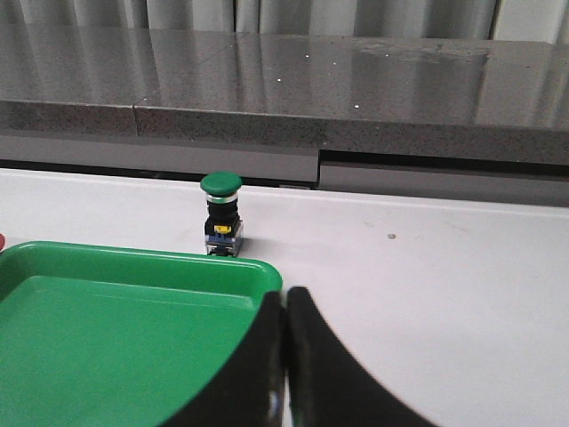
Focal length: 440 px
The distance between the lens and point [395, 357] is 13 inches.
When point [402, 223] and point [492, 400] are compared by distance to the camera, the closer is point [492, 400].
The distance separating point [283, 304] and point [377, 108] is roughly 18 inches.
